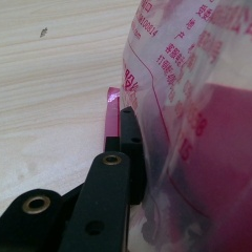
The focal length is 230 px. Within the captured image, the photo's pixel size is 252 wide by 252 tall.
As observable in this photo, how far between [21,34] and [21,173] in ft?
0.500

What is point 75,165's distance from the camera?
0.156 meters

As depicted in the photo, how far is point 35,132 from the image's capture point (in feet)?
0.555

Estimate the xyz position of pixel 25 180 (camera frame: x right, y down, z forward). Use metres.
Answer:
(-0.066, 0.036, 0.149)

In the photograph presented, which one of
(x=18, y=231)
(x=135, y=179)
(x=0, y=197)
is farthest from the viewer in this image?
(x=0, y=197)

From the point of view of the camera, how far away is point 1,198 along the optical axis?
0.469 ft

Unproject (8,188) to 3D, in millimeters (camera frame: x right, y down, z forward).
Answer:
(-75, 40, 147)

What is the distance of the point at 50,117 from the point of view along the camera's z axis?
0.177m

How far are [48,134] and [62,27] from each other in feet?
0.425

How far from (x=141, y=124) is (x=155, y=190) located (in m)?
0.030

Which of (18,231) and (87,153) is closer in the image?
(18,231)

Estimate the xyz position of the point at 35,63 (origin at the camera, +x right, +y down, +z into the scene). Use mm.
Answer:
(-83, -57, 208)

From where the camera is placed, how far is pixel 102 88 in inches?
7.62

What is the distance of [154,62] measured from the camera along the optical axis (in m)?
0.107

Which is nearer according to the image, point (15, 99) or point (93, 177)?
point (93, 177)

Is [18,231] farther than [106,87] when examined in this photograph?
No

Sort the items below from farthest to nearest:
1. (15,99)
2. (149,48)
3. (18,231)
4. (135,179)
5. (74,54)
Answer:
(74,54)
(15,99)
(149,48)
(135,179)
(18,231)

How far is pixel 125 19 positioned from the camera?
0.248 metres

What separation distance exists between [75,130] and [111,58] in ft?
0.274

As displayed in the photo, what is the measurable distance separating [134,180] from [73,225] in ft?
0.116

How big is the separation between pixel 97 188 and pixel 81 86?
142 millimetres

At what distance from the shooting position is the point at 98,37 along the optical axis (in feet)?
0.756

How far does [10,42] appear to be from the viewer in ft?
0.732
